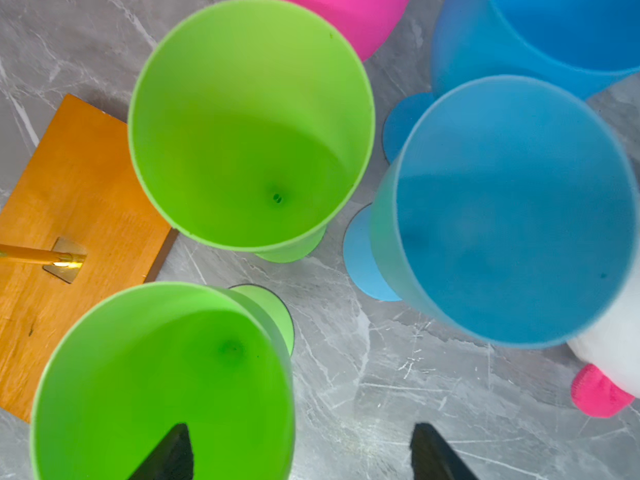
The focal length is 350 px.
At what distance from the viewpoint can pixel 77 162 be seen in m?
0.254

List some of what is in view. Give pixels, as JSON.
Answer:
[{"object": "green wine glass", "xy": [149, 414]}, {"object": "wine glass rack", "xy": [32, 265]}]

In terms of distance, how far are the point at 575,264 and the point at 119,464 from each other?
0.610 feet

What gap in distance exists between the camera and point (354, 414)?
268 millimetres

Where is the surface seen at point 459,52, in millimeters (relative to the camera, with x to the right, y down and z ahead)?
(60, -76, 155)

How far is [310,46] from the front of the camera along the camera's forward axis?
0.131 m

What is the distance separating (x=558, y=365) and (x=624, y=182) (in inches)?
8.26

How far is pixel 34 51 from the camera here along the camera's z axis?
282 mm

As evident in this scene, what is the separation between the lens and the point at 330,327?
0.273m

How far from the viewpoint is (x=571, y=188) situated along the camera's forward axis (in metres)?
0.142

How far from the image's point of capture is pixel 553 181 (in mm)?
148

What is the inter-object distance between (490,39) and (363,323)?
0.195m

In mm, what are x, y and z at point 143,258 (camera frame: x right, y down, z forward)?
(-132, 13, 250)

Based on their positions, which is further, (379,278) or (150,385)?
(379,278)

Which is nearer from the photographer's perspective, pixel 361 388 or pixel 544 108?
pixel 544 108

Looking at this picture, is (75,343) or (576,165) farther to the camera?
(576,165)

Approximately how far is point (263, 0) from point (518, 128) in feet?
0.355

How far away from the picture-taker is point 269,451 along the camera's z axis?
5.16 inches
